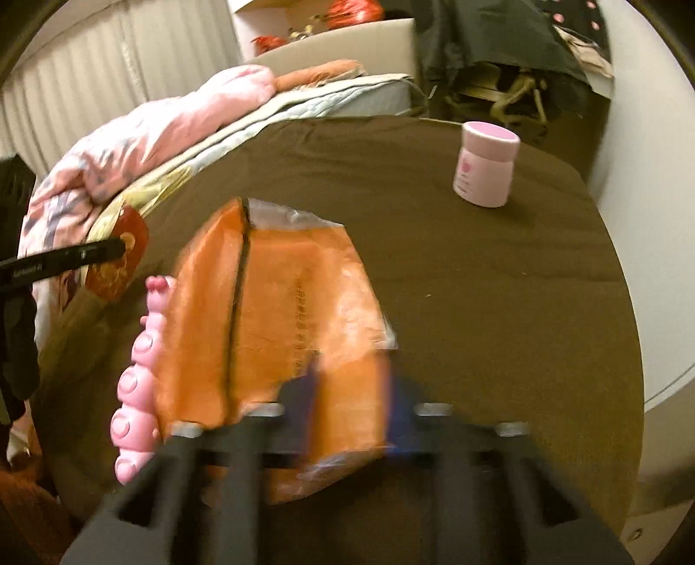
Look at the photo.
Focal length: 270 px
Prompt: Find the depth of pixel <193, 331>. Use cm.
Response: 10.2 cm.

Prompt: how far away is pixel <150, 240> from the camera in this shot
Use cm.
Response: 23.2 cm.

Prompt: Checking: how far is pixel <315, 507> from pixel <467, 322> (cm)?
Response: 12.4 cm.

